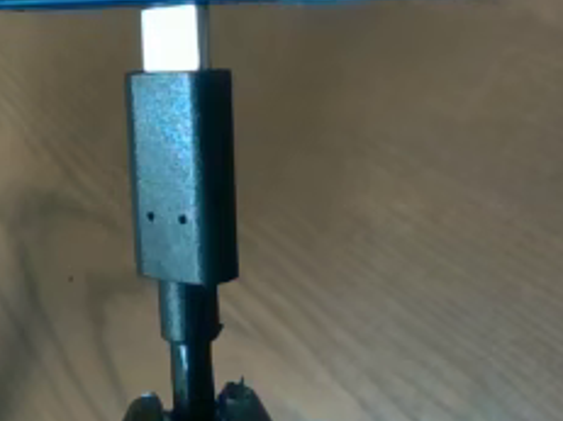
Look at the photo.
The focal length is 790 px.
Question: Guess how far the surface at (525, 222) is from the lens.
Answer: 32.0 cm

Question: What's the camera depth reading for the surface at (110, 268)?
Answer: 41.8 cm

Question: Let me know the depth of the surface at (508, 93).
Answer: 34.0 cm

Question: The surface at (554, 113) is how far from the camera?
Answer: 32.8 cm

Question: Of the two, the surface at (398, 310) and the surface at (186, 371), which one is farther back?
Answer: The surface at (398, 310)

